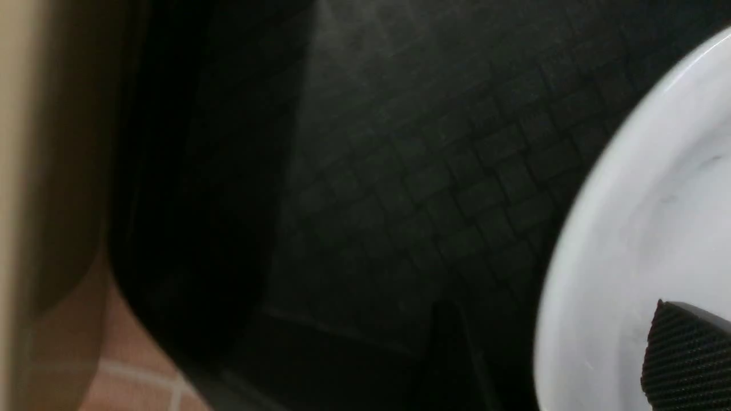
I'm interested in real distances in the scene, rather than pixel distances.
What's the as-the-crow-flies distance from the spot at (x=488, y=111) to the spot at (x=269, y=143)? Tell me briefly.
That's roughly 60 mm.
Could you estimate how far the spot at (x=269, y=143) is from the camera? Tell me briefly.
It's 142 mm away.
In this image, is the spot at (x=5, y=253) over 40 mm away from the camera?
yes
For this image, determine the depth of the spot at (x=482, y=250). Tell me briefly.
Depth: 145 mm.
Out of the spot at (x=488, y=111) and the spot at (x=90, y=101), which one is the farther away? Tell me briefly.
The spot at (x=488, y=111), it's more distant.
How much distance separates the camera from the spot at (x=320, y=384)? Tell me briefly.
It's 137 mm away.
